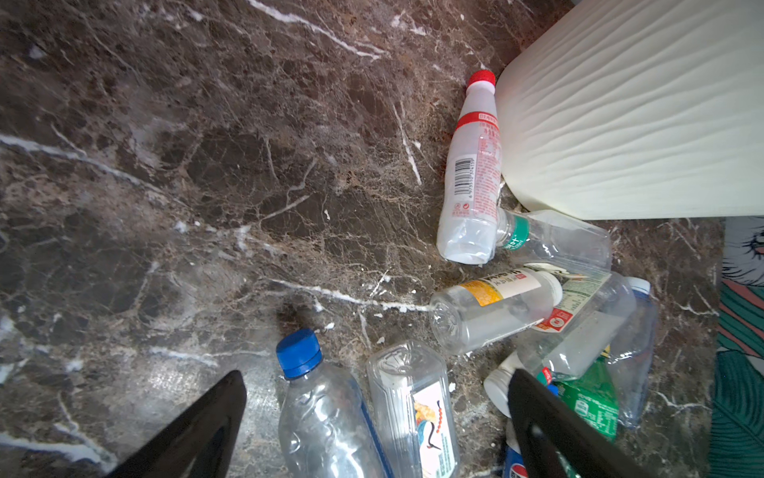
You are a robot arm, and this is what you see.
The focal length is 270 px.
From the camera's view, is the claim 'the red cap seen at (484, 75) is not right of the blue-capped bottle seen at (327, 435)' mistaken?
yes
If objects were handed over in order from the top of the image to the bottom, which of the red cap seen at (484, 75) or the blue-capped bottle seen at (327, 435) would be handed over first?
the red cap
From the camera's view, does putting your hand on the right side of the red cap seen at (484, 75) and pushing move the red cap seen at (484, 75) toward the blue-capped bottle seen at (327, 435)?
yes
